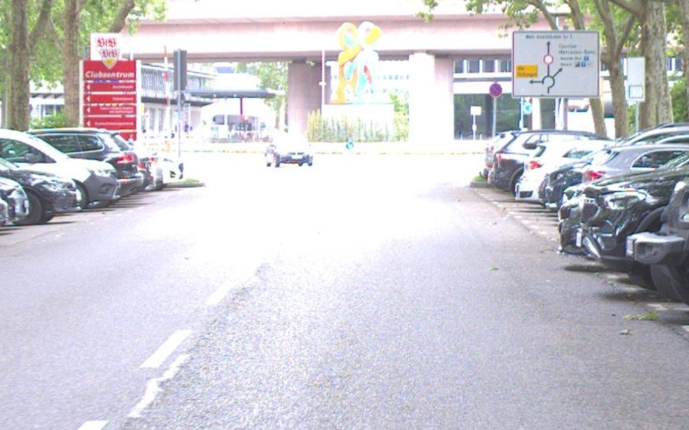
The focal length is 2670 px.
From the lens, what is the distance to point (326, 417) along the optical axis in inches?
576

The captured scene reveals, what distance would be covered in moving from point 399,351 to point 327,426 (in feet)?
16.1

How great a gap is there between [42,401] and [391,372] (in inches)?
107

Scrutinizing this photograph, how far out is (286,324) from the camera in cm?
2144

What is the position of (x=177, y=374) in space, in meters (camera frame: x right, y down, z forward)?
(-1.06, 1.01, 17.02)

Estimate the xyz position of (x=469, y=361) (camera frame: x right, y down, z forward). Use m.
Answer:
(0.86, 1.00, 18.33)

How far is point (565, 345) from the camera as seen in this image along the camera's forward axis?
19539 millimetres

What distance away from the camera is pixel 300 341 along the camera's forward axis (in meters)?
19.8

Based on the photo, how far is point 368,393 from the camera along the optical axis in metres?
15.9

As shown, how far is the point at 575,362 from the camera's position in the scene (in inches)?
723

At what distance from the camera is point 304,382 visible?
654 inches

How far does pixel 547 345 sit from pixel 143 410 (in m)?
5.31

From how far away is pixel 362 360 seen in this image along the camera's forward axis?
18.3 m

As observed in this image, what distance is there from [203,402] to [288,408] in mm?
514

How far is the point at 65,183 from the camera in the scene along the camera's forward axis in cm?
4690

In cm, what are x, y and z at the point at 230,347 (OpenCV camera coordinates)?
(-82, 94, 1915)
